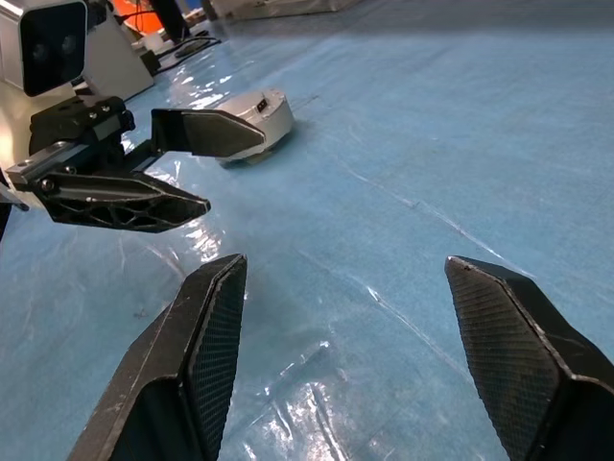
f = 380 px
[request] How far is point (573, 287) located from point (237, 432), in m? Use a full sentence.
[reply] Taking depth into account, point (573, 287) and point (237, 432) are 0.154 m apart.
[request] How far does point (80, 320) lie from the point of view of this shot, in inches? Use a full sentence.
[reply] Point (80, 320) lies at roughly 10.9 in from the camera.
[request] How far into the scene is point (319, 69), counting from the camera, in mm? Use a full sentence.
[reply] The estimated depth of point (319, 69) from the camera is 507 mm.
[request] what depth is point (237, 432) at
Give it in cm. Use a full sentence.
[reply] In this image, the depth of point (237, 432) is roughly 16.3 cm.
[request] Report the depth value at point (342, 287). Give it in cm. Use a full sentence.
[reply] Along the camera's viewing axis, point (342, 287) is 20.3 cm out.
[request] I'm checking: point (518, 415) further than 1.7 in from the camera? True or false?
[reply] True.
